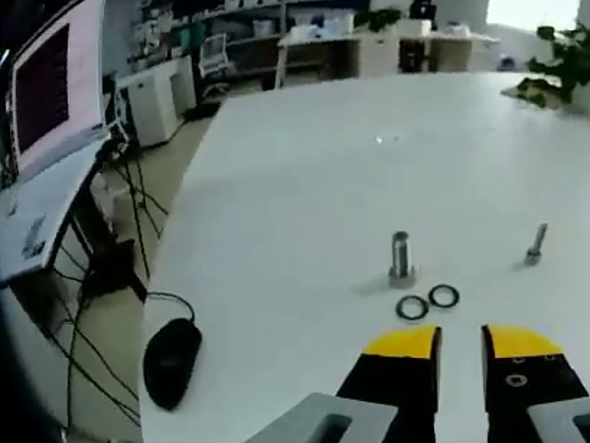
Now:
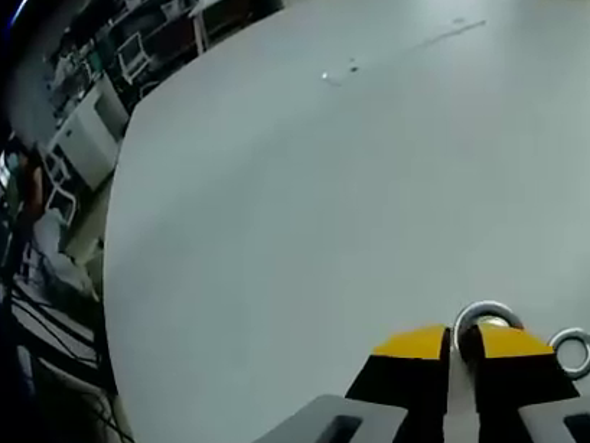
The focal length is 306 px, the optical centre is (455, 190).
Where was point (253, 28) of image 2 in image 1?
[335, 84]
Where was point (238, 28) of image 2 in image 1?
[314, 73]
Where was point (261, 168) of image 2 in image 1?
[324, 172]
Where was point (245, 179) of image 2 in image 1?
[313, 175]
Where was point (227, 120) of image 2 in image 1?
[307, 140]
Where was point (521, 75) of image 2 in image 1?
[498, 166]
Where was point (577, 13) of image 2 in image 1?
[579, 133]
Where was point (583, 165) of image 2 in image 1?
[508, 217]
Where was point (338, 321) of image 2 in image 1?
[341, 245]
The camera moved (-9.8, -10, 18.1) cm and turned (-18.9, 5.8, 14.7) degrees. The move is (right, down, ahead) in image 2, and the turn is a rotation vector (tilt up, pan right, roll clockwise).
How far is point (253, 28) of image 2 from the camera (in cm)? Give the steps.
Same point in image 1: (335, 84)
Lens distortion: too large to triangulate
Depth by eye ≈ 62.2 cm
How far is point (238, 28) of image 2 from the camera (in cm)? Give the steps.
Same point in image 1: (314, 73)
Lens distortion: too large to triangulate
Depth by eye ≈ 273.6 cm
